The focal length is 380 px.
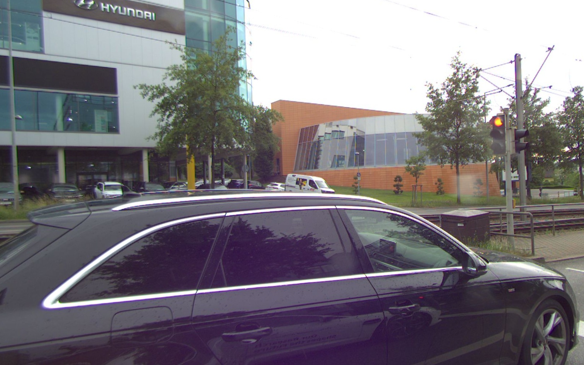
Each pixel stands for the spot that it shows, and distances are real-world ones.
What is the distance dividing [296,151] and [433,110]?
32651mm

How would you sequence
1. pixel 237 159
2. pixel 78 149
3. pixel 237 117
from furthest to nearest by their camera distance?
pixel 237 159 > pixel 78 149 > pixel 237 117

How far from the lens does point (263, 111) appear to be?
2596 centimetres

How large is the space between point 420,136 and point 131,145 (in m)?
27.3

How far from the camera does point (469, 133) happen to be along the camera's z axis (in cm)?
3317

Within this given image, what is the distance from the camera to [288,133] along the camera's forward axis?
6409 cm

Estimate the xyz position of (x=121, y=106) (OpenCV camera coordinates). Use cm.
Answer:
(-1396, -599, 3211)

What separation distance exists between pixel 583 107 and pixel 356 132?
29.2 meters

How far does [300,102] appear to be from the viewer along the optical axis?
6557 cm

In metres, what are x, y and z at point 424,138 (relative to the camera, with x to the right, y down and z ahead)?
(13.86, -4.43, 38.81)

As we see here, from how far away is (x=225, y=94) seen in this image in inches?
907

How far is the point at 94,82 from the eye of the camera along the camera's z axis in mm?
31127

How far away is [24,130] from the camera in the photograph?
2901 centimetres

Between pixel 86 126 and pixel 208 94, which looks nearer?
pixel 208 94

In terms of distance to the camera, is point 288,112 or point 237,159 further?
point 237,159

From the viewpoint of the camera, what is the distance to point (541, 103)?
131 feet

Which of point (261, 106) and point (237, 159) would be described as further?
point (237, 159)

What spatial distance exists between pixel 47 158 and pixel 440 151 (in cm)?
4305

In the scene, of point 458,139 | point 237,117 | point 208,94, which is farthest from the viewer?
point 458,139

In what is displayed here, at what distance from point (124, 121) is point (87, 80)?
3891 millimetres

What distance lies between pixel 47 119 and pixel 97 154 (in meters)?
18.6

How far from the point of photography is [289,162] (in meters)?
64.2

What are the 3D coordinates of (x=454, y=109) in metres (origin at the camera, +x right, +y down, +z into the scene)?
(14.89, -6.38, 33.87)
